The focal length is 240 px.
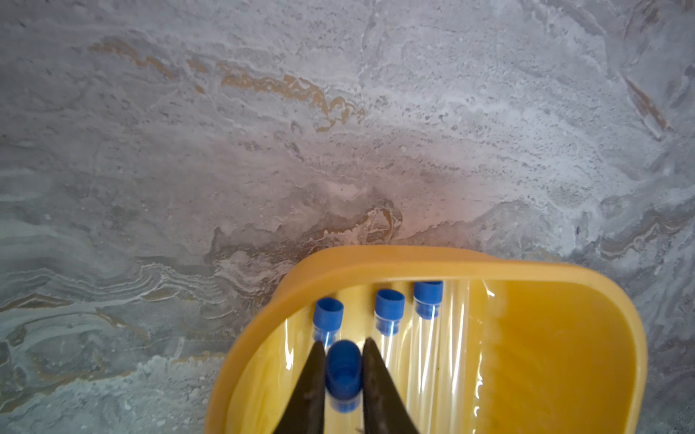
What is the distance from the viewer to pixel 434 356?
0.493 ft

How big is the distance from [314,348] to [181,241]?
85 mm

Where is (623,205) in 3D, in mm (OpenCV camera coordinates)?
(194, -5, 168)

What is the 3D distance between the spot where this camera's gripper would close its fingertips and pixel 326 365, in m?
0.011

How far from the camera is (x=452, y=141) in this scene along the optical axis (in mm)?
140

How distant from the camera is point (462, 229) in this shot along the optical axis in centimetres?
14.8

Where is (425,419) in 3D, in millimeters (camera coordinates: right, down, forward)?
(52, 124, 156)

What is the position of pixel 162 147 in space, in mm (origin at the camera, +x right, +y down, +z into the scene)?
(-86, -29, 115)

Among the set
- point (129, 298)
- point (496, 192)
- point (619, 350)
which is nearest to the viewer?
point (619, 350)

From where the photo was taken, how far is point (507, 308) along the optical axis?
14.8cm

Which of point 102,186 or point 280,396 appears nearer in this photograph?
point 102,186

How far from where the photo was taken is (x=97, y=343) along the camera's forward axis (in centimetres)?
12.1

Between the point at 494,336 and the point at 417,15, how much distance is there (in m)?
0.181

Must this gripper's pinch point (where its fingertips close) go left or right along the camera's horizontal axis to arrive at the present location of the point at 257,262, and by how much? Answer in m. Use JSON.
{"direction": "left", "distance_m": 0.046}

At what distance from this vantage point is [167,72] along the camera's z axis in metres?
0.111

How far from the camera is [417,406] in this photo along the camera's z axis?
6.04 inches

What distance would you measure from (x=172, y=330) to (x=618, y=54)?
0.302 metres

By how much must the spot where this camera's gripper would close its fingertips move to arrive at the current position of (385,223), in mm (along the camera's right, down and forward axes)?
(23, -45, 44)

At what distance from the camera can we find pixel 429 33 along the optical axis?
0.130 metres

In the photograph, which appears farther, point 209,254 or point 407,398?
point 407,398

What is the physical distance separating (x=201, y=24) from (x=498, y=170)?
17.3 centimetres

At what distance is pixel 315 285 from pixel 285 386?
10.0cm

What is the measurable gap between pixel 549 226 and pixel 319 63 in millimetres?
171

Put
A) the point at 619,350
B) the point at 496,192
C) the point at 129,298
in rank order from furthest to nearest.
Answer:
the point at 496,192 > the point at 129,298 > the point at 619,350

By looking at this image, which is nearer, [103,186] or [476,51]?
[103,186]

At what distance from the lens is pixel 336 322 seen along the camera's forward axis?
0.124m

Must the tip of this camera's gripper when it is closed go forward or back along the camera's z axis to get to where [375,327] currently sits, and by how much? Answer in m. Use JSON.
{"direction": "forward", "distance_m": 0.044}
